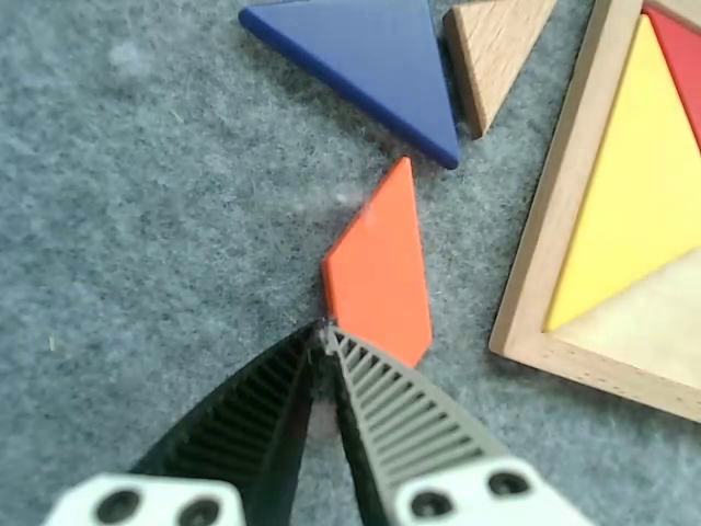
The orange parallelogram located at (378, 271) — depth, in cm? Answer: 12.1 cm from the camera.
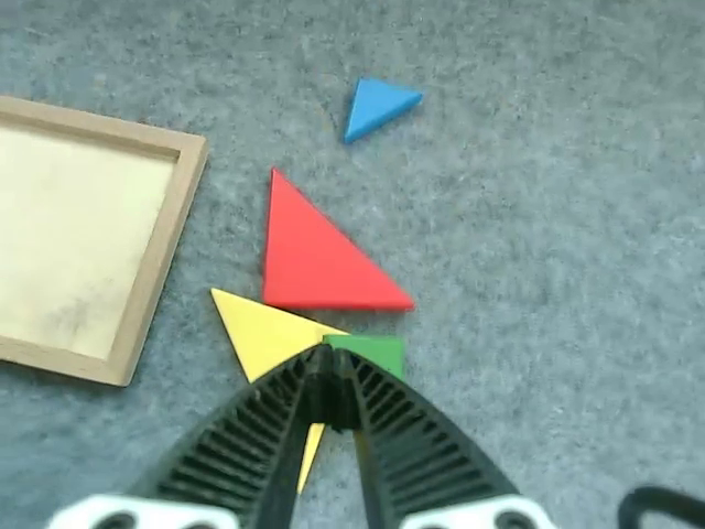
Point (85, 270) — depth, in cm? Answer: 22.5 cm from the camera.
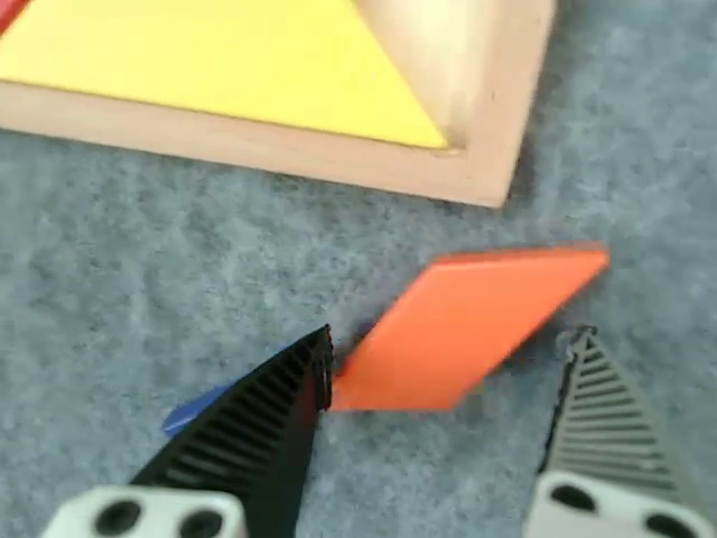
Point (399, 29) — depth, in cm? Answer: 9.6 cm from the camera.
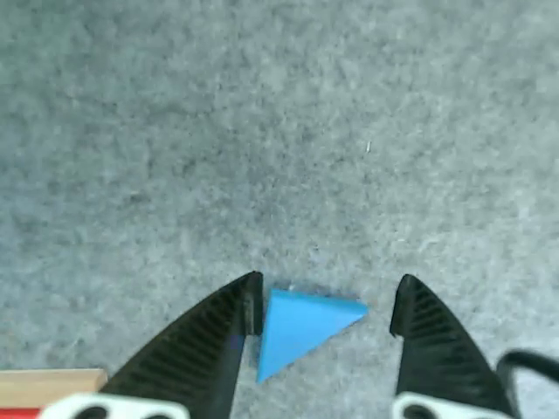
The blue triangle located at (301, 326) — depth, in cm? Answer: 13.7 cm from the camera.
